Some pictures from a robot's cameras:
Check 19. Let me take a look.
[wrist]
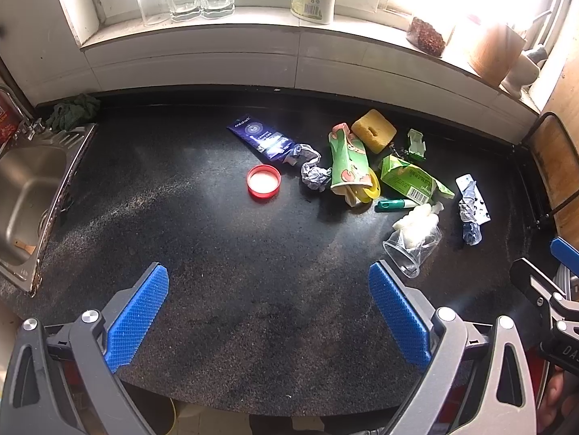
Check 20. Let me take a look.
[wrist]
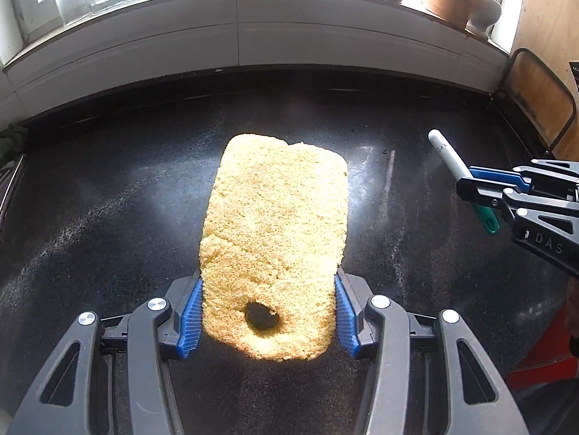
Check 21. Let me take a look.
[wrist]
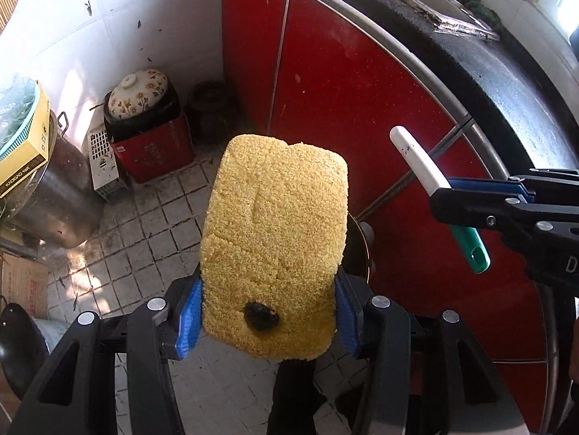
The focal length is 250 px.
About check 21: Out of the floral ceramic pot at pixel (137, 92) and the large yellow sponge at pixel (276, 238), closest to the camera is the large yellow sponge.
